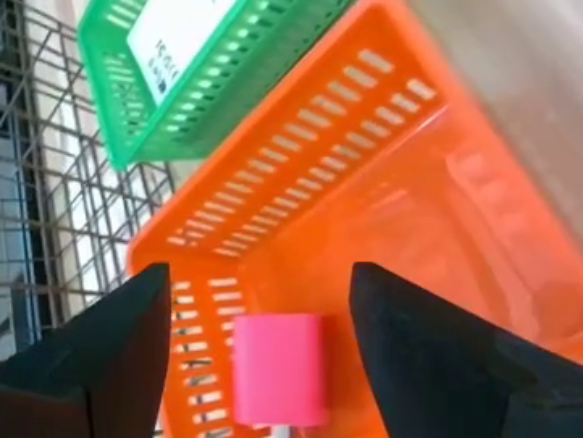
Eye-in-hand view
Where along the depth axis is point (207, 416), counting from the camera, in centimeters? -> 20.4 centimeters
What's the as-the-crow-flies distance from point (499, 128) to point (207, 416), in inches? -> 5.9 inches
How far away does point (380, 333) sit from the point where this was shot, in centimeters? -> 9.4 centimeters
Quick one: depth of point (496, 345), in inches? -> 2.9 inches
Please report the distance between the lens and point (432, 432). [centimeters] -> 8.0 centimeters
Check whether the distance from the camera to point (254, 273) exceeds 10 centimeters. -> yes
